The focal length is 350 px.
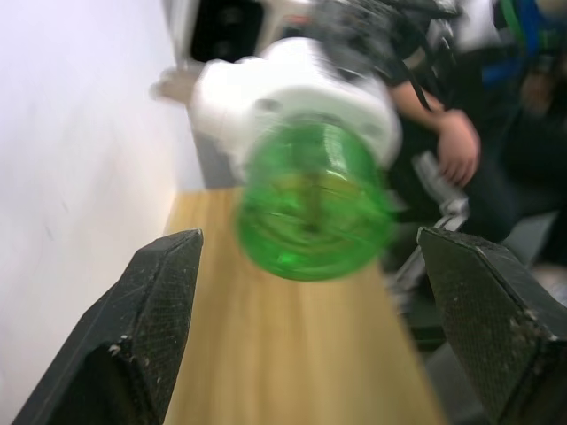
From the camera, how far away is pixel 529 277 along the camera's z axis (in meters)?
0.069

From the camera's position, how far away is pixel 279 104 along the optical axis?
4.72 inches

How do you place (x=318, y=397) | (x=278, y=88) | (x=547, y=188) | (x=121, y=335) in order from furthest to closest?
1. (x=547, y=188)
2. (x=318, y=397)
3. (x=278, y=88)
4. (x=121, y=335)

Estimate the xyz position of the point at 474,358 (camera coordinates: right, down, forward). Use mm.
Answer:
(42, 33, 75)

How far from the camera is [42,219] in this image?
0.879ft

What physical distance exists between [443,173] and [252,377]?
82.7 cm

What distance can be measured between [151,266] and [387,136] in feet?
0.313

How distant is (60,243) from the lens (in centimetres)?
28.4

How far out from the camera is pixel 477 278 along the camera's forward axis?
7.3 centimetres

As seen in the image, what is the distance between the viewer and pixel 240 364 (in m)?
0.349

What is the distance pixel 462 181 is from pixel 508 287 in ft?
3.216

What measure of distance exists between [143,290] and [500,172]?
107.9 centimetres

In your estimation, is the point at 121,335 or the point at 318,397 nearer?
the point at 121,335

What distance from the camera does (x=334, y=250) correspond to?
0.111 meters

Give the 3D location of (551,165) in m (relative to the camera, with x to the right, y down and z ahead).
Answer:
(0.736, -0.123, 0.942)

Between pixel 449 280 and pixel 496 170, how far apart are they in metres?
1.014

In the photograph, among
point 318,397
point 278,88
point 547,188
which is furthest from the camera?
point 547,188

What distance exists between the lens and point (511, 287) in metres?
0.065

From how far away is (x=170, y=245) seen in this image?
8.2cm

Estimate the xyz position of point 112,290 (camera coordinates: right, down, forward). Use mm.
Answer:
(-33, 15, 66)

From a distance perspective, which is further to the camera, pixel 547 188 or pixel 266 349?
pixel 547 188

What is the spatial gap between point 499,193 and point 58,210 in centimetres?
100.6
